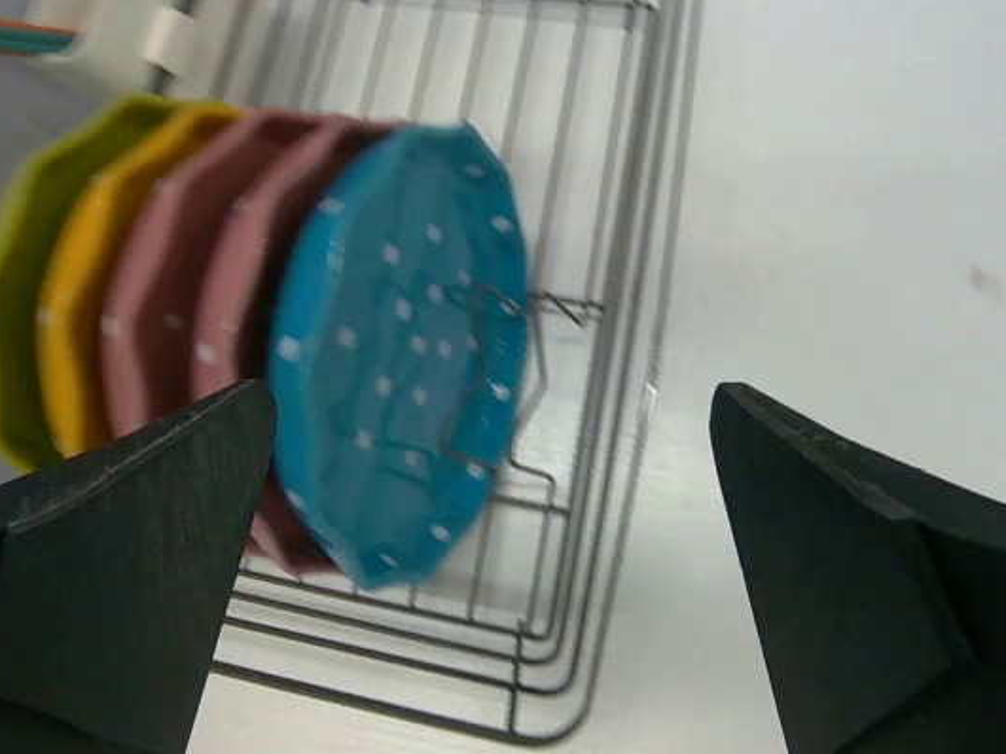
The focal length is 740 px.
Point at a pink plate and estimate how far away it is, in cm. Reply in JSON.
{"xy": [167, 252], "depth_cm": 24.9}
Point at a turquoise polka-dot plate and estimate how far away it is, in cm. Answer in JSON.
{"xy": [398, 336], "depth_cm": 30.1}
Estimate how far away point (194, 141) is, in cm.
28.3
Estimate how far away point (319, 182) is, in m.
0.267
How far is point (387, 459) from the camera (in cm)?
30.3
